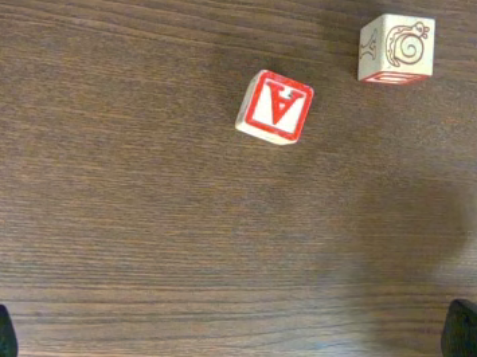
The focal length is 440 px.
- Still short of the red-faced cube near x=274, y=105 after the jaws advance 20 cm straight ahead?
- no
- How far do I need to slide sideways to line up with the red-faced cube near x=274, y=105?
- right 2.3 cm
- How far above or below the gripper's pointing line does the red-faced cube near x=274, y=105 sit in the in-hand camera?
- up 0.5 cm
